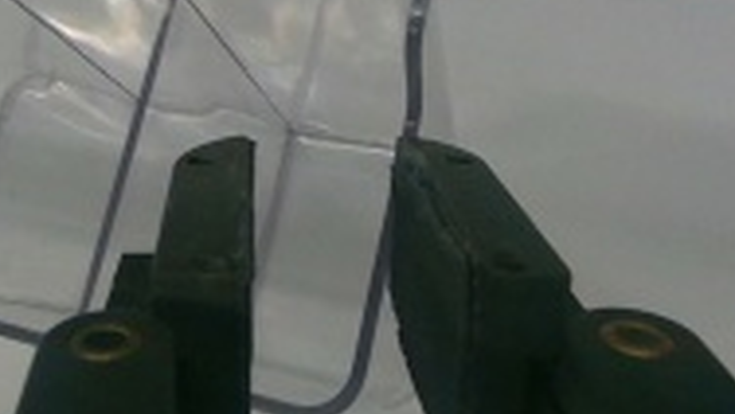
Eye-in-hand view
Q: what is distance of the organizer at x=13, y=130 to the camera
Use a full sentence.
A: From the lens, the organizer at x=13, y=130 is about 0.226 m away.
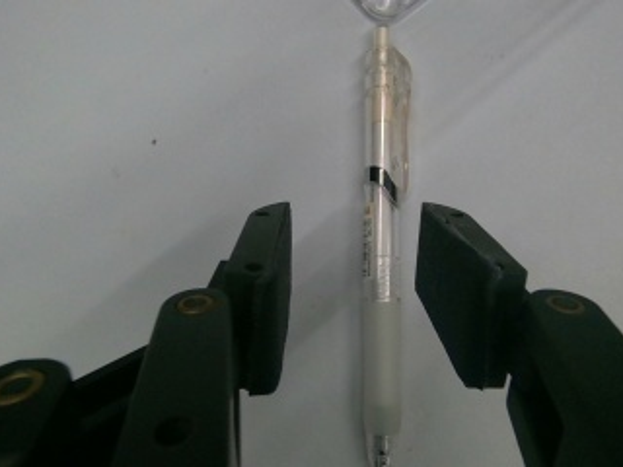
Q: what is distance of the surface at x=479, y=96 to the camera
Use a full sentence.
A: From the lens, the surface at x=479, y=96 is about 0.151 m away.
